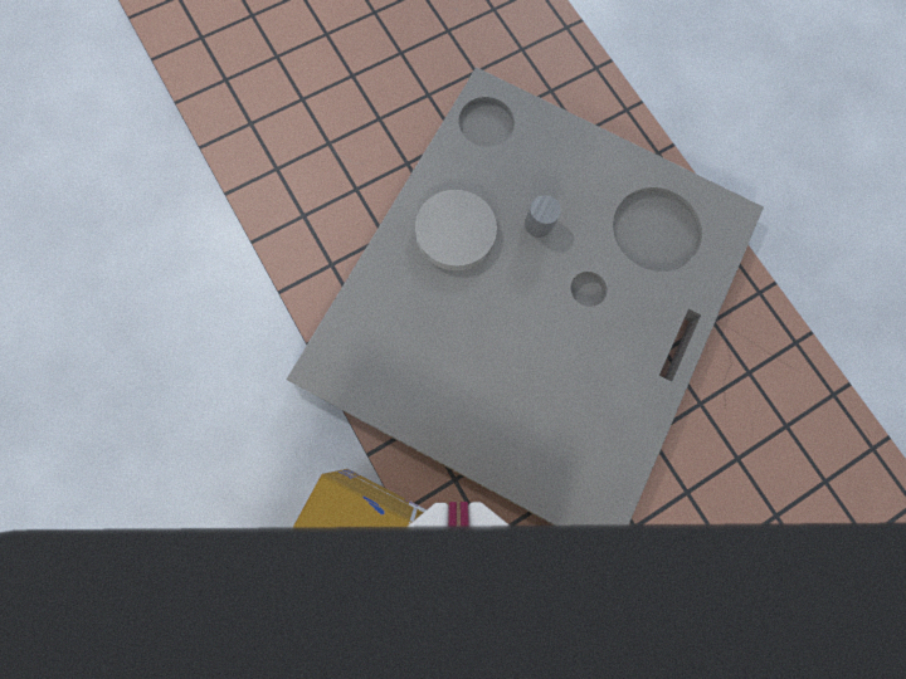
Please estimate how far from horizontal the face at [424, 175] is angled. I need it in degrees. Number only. 0
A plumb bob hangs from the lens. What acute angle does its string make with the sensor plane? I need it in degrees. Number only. 78
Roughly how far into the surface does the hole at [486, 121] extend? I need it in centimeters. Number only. 0.4
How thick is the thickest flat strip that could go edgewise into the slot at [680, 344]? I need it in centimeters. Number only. 0.7
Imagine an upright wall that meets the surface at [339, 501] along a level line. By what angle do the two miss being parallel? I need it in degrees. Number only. 90
